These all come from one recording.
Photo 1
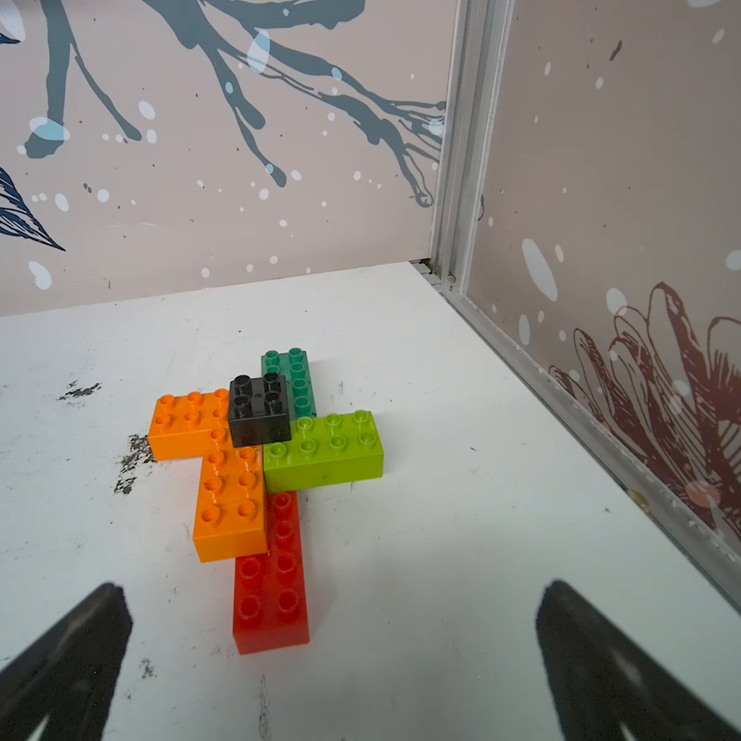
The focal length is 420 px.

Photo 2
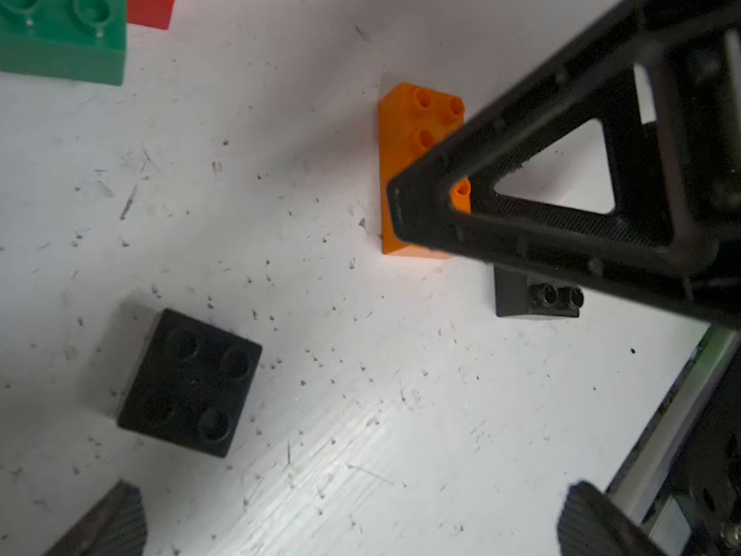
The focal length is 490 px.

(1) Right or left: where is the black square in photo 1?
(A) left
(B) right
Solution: A
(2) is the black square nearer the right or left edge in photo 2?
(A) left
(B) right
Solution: A
